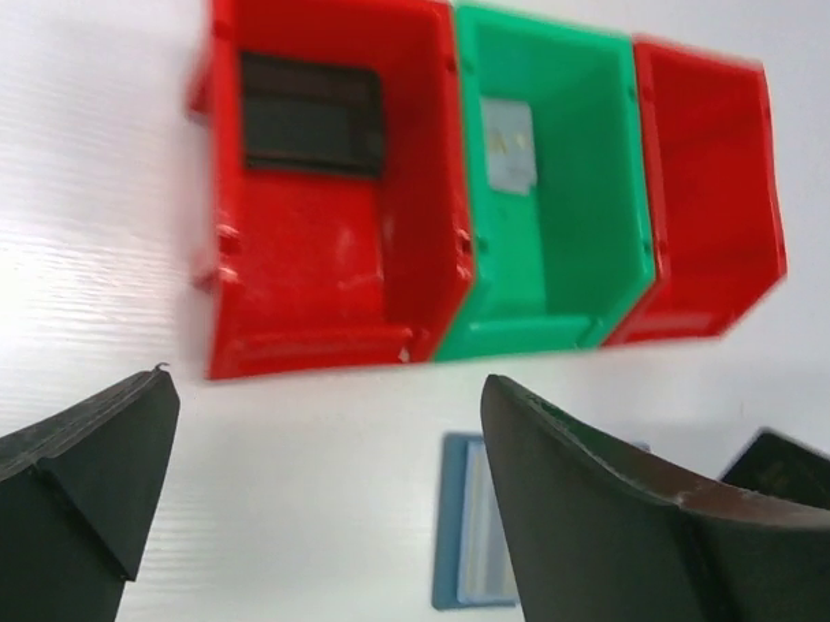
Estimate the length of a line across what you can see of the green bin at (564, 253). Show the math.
Physical size ≈ 17.9 cm
Edges: (543, 351), (561, 23)
Apparent size = √((561 - 543)² + (351 - 23)²) = 328 px
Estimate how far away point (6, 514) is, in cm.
7.8
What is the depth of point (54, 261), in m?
0.279
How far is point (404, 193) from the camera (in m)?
0.319
